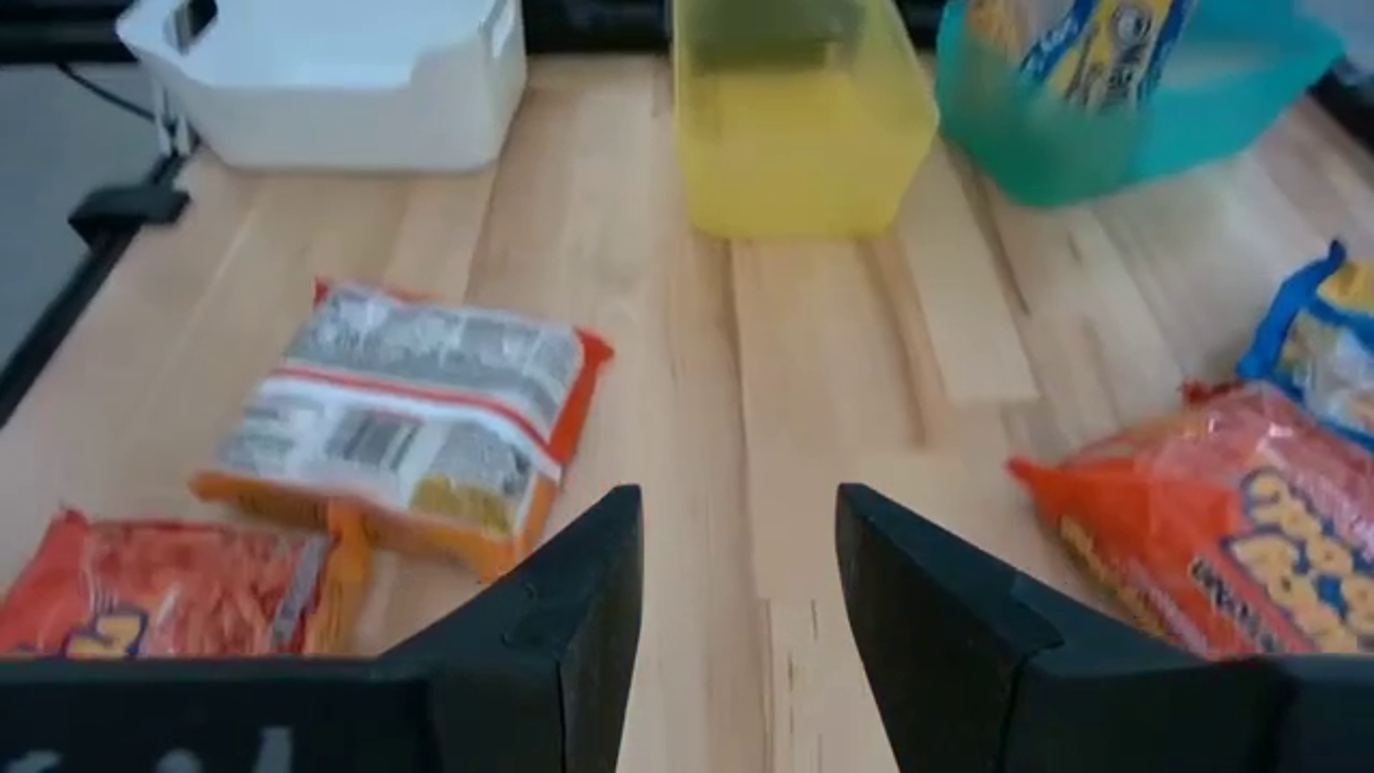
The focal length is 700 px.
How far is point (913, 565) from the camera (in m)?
0.077
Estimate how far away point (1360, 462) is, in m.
0.243
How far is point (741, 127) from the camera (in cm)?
43.7
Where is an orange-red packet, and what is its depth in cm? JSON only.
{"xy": [421, 400], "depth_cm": 27.0}
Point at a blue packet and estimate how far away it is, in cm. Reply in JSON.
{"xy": [1310, 355], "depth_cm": 29.4}
